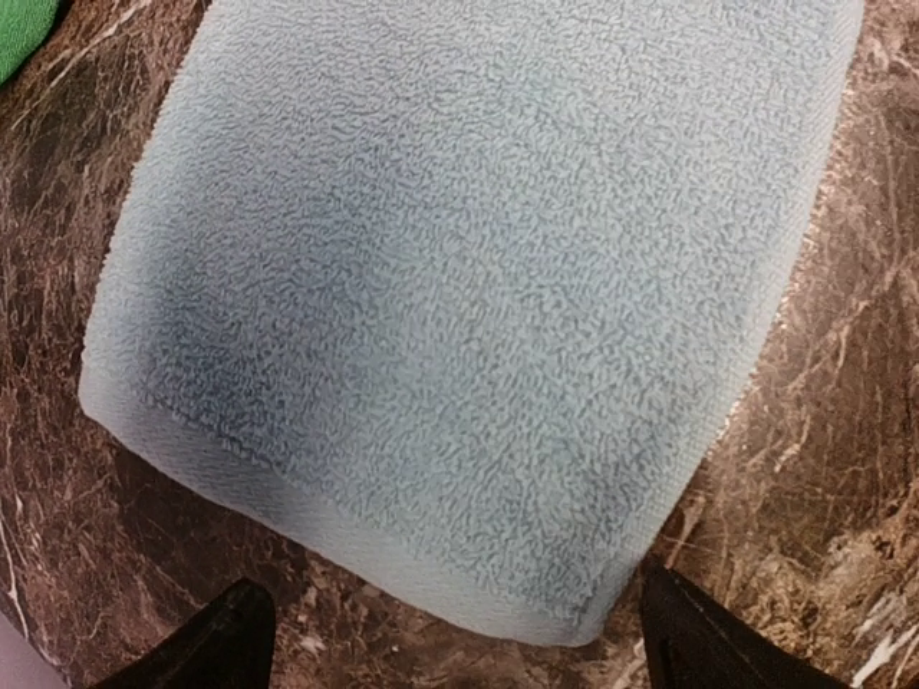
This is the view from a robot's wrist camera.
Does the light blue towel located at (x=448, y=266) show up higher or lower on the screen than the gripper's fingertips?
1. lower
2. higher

2.

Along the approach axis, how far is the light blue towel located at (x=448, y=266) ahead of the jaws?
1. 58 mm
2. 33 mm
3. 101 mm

2.

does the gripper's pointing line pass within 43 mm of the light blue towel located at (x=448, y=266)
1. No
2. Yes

1.

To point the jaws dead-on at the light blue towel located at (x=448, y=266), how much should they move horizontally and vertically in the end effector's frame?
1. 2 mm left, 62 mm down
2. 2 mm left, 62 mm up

2.

